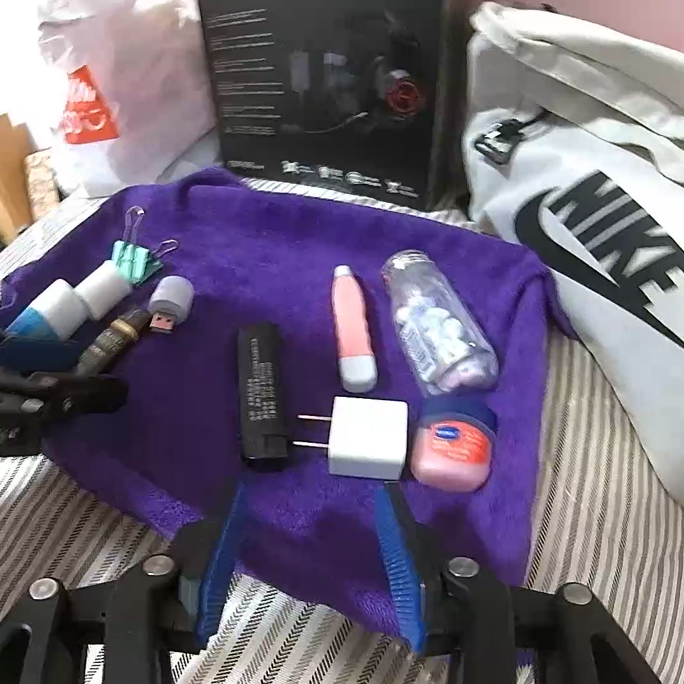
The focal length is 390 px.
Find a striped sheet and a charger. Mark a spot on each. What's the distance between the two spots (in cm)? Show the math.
Striped sheet: at (303, 672), depth ≈ 11.9 cm
Charger: at (367, 438), depth ≈ 14.3 cm
Gap in the image plane ≈ 9.1 cm
Depth gap = 14.3 - 11.9 = 2.4 cm
Total distance = sqrt(gap in the image plane^2 + depth gap^2) = sqrt(9.1^2 + 2.4^2) = 9.4 cm
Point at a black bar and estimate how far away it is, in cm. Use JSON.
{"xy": [261, 397], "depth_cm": 17.1}
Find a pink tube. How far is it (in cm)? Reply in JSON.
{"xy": [353, 327], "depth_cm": 19.3}
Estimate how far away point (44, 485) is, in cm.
16.8
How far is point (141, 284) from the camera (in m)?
0.243
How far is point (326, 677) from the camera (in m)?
0.117
